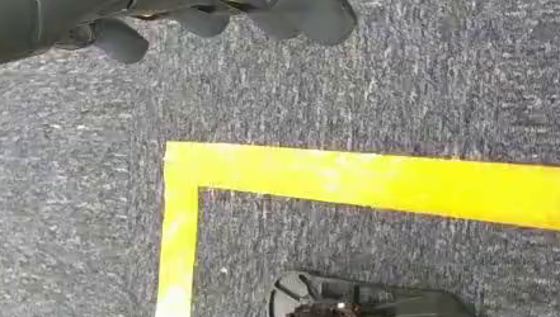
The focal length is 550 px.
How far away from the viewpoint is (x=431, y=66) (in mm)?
623

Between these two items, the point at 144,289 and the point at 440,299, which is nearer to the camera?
the point at 440,299

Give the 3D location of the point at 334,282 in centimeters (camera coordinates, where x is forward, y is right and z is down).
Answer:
(64.8, 6.3, 14.7)

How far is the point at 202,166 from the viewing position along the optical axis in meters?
0.75

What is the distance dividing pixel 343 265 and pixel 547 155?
24.7 centimetres

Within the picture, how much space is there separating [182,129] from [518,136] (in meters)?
0.42

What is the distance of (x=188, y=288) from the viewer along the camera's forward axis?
75.6 centimetres

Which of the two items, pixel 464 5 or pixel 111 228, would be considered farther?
pixel 111 228

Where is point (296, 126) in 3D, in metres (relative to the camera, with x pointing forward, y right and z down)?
(0.692, 0.018, -0.040)

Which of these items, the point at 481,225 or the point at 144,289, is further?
the point at 144,289

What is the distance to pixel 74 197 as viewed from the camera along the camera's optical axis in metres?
0.86

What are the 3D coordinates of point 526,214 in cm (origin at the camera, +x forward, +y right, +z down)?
(57.8, 24.7, 5.8)

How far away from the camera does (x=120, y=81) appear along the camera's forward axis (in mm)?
820

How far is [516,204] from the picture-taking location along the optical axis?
0.58m

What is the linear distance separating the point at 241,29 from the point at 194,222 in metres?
0.27

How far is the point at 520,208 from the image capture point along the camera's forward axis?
58.1 centimetres

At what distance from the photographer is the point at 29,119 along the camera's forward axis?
908 mm

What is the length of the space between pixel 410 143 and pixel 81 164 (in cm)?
51.5

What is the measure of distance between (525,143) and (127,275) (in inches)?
22.20

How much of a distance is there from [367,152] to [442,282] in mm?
166

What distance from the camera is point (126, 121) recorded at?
0.81 metres
